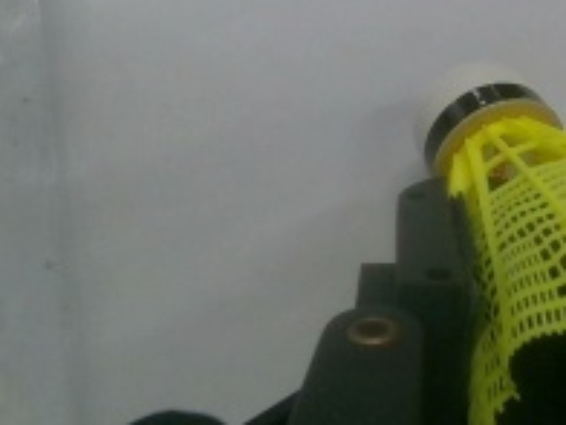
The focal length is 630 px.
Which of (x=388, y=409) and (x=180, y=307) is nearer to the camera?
(x=388, y=409)

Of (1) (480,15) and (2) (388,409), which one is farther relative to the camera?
(1) (480,15)

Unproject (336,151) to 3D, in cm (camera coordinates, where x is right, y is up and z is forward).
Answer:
(1.3, 1.4, 14.3)

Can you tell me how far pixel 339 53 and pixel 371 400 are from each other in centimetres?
11.5

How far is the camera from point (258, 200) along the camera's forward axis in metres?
0.139

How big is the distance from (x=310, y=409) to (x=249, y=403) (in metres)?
0.057

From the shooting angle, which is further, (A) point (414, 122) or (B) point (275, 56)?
(B) point (275, 56)

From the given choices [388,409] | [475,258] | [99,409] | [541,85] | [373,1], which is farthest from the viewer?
[373,1]

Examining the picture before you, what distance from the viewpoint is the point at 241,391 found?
0.385 ft

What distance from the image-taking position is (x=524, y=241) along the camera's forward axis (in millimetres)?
81

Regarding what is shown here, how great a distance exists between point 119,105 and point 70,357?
6.2 cm

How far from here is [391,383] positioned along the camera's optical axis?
6.4 cm

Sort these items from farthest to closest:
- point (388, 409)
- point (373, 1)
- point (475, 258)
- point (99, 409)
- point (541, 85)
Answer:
point (373, 1) → point (541, 85) → point (99, 409) → point (475, 258) → point (388, 409)

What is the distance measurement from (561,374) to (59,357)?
91 millimetres

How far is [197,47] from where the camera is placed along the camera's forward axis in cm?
16.6

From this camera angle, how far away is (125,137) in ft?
0.502

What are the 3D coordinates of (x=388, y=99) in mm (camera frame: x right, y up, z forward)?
(26, 27, 150)

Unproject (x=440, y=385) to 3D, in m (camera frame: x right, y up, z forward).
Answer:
(0.020, -0.022, 0.077)

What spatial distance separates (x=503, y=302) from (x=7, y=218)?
107 millimetres

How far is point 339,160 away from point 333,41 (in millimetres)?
39

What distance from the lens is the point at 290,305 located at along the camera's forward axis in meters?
0.125

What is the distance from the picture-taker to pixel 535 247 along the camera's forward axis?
0.080 meters

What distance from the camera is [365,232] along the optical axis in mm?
131
